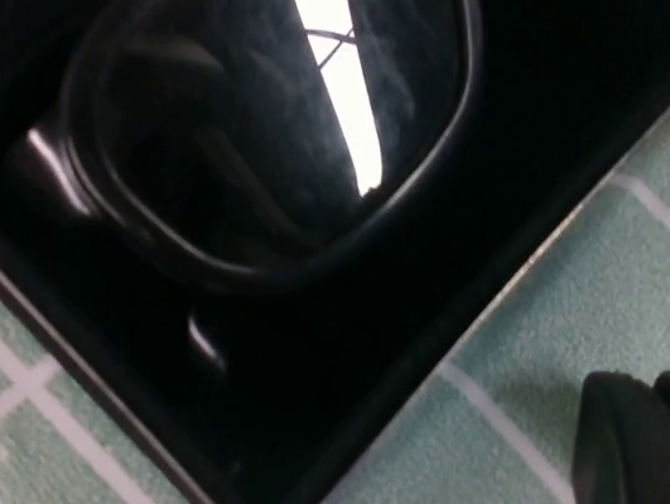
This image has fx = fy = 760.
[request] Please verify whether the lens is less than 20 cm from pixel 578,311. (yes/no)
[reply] Yes.
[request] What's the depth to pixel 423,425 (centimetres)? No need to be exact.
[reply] It's 12 cm away.
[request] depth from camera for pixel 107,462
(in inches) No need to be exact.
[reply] 5 in from the camera.
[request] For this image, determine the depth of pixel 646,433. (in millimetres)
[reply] Approximately 91 mm.
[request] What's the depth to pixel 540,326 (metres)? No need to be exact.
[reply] It's roughly 0.13 m from the lens.
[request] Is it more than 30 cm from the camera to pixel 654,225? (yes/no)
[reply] No.
